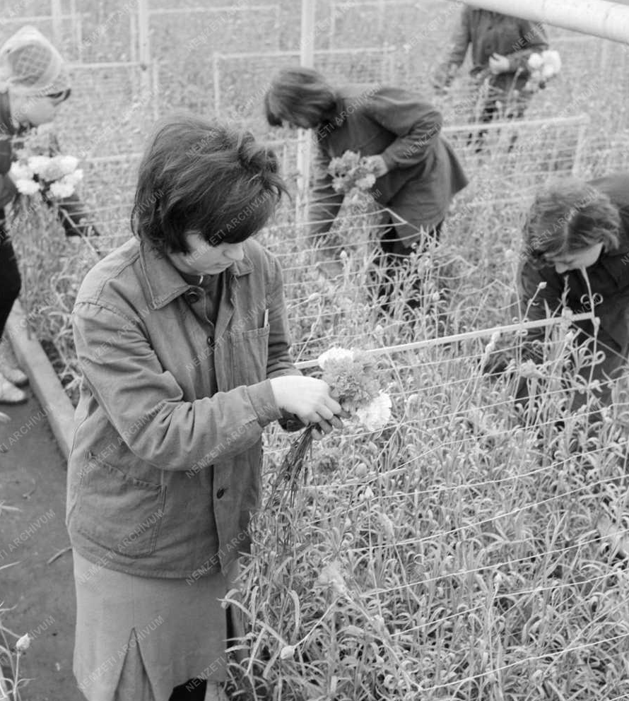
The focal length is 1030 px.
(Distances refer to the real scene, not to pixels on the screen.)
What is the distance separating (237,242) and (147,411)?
13.3 inches

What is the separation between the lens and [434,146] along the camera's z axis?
161 inches

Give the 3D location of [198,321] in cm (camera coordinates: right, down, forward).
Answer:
(-22, -5, 196)

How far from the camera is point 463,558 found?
2.40 metres

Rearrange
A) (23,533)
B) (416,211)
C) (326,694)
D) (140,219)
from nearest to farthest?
(140,219)
(326,694)
(23,533)
(416,211)

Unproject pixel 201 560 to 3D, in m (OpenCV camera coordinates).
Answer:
(-0.23, 0.42, 2.08)

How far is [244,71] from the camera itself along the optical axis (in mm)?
7474

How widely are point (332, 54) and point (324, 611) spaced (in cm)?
656

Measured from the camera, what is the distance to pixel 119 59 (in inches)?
314

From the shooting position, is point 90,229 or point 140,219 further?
point 90,229

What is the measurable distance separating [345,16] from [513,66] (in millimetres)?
4333

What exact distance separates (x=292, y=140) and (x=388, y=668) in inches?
121

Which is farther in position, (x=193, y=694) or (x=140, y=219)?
(x=193, y=694)

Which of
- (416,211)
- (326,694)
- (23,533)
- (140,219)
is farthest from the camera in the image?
(416,211)

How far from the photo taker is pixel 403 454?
2.82 meters

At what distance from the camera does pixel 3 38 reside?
807 cm

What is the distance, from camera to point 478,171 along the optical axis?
5.04m

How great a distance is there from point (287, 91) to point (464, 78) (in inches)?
132

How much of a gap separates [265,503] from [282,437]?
588 mm

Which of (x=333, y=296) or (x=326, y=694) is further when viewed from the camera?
(x=333, y=296)

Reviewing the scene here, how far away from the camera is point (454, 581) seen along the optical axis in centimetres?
245

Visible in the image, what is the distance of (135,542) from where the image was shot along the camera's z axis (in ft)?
6.56

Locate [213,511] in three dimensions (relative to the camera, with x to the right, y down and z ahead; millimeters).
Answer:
(-201, 321, 2053)
